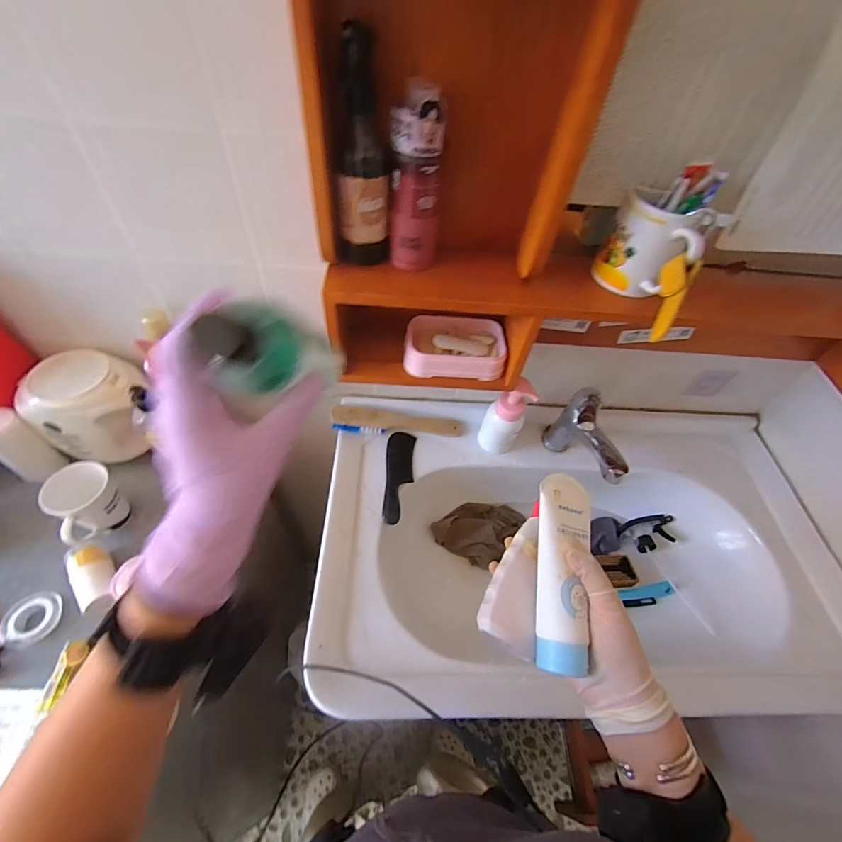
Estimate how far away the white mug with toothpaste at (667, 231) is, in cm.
43.3
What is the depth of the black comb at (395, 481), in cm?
67.6
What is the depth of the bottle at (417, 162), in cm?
41.3
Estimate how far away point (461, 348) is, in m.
0.546
